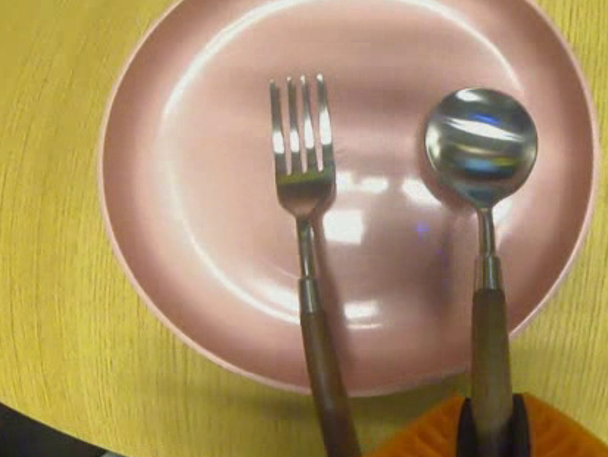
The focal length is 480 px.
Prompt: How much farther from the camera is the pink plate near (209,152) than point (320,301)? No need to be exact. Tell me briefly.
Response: About 3 centimeters further away.

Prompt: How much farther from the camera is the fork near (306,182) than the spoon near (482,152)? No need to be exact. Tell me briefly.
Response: About 3 centimeters further away.

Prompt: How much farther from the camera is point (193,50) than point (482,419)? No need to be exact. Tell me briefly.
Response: About 9 centimeters further away.

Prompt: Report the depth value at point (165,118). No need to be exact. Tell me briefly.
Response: The depth is 21 centimeters.

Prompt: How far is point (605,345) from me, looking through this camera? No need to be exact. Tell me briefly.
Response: 19 centimeters or so.

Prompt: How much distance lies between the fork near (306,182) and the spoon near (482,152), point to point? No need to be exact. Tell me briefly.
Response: Close to 7 centimeters.

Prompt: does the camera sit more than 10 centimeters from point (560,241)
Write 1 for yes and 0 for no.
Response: 1

